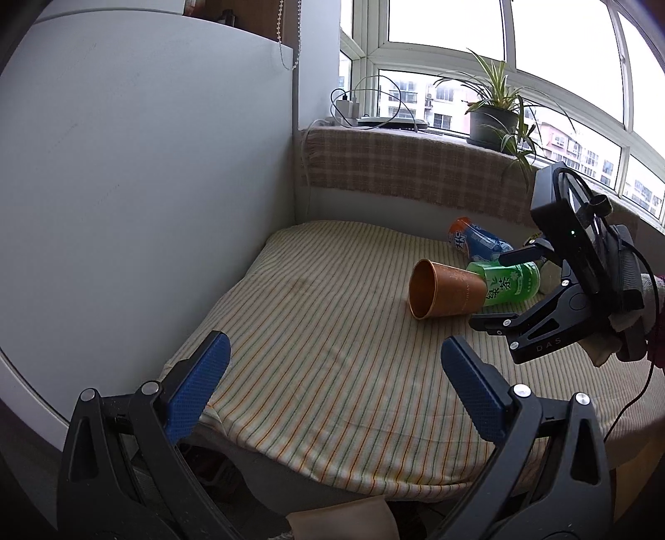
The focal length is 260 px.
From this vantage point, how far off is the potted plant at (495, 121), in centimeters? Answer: about 45.6 cm
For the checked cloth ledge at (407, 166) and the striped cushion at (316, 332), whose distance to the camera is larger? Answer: the checked cloth ledge
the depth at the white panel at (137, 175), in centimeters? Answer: about 21.0 cm
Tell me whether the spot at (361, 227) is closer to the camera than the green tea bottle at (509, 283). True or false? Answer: false
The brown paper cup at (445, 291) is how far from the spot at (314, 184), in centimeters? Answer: about 40.9 cm
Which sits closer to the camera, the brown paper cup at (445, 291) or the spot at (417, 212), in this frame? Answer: the brown paper cup at (445, 291)
